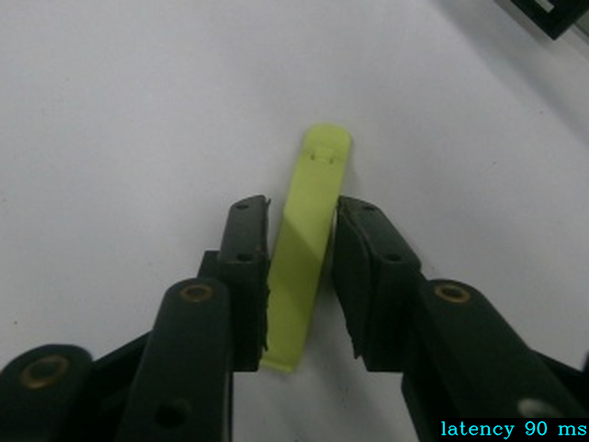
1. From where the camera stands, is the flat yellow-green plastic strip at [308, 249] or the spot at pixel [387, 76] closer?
The flat yellow-green plastic strip at [308, 249].
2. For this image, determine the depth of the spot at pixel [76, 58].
Roughly 12.5 cm.
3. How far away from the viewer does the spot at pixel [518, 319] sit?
Roughly 10.7 cm.
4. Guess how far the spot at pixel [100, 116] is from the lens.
Roughly 12.1 cm.
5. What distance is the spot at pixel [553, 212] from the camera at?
Roughly 11.2 cm.
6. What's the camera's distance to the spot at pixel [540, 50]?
Roughly 12.0 cm.
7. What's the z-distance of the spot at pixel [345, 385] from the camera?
Roughly 10.5 cm.
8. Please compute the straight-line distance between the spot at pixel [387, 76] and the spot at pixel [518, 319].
Roughly 7.6 cm.
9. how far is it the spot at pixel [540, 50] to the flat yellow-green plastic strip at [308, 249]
Roughly 9.4 cm.
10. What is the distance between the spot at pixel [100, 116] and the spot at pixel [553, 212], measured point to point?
Roughly 13.4 cm.
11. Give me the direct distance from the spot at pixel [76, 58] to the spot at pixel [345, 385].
Roughly 12.9 cm.
